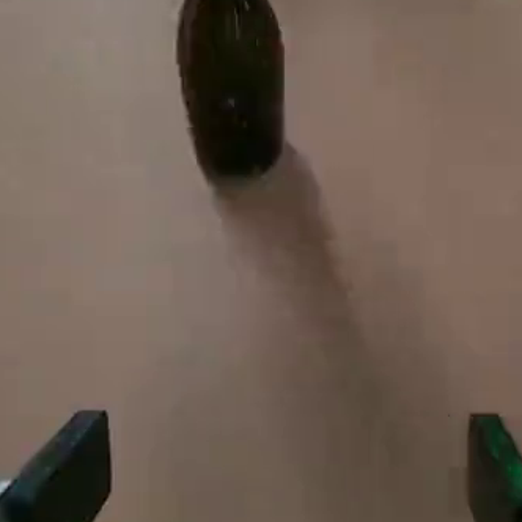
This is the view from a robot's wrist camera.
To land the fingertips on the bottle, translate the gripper 7 cm left, 14 cm up and 31 cm forward.
